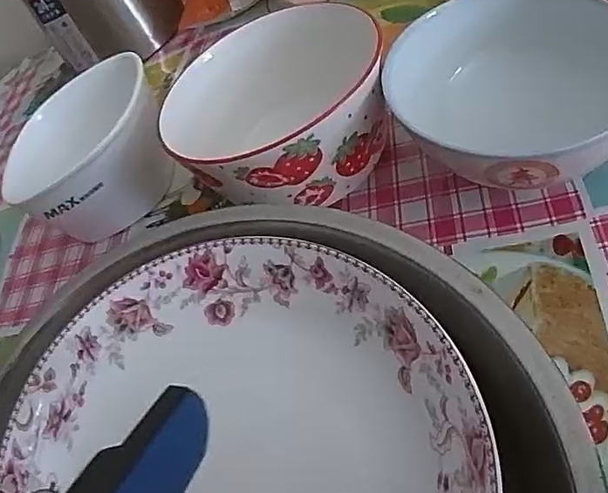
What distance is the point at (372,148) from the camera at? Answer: 23.6 centimeters.
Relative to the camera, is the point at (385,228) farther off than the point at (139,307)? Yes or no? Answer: No.
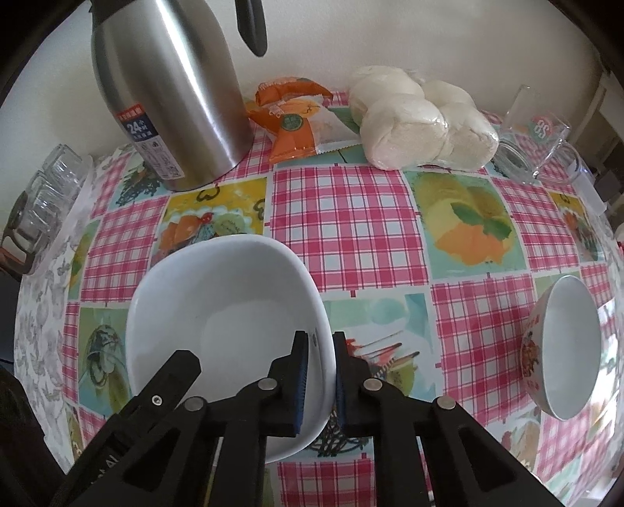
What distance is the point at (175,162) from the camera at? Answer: 18.2 centimeters.
